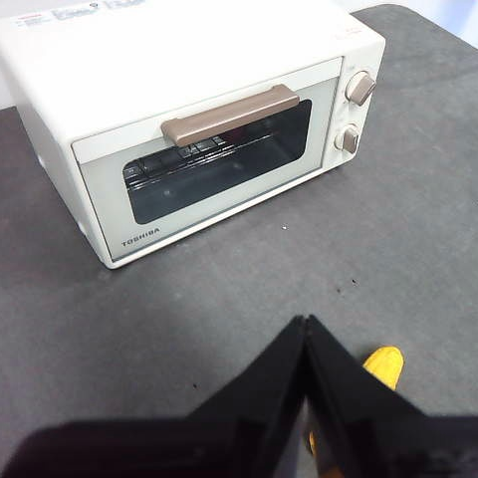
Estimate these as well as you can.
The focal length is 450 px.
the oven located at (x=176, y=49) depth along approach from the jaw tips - 38.3 centimeters
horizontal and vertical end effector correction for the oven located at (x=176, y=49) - Left 12.7 centimeters and up 9.0 centimeters
